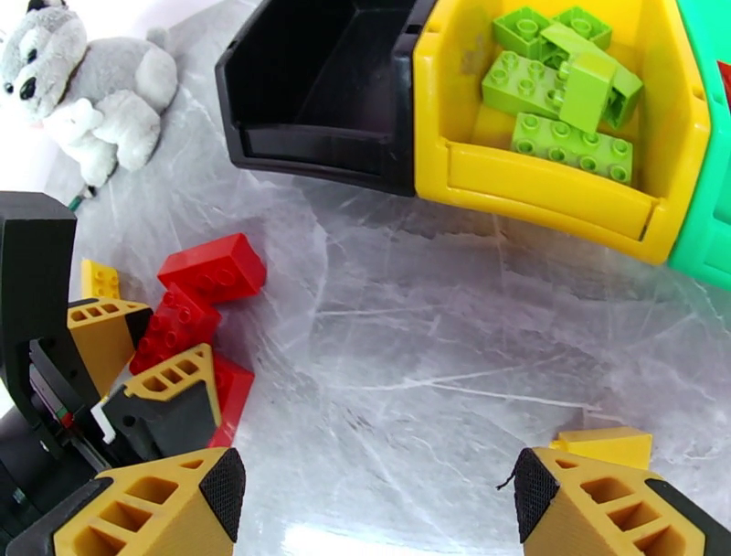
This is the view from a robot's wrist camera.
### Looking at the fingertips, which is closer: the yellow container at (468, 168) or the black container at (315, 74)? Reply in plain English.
The yellow container is the nearer one.

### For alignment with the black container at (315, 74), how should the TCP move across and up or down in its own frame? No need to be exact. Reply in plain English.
It's 2 inches left and 4 inches up.

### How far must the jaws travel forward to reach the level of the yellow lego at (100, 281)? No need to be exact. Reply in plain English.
Something like 7 inches.

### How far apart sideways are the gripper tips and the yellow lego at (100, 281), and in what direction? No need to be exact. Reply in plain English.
Just about 9 inches left.

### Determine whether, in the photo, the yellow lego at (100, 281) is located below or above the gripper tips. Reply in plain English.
In the photo, the yellow lego at (100, 281) is above the gripper tips.

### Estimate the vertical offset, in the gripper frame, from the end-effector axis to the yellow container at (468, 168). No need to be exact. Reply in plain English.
Shift 2 inches up.

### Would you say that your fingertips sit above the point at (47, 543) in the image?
Yes.

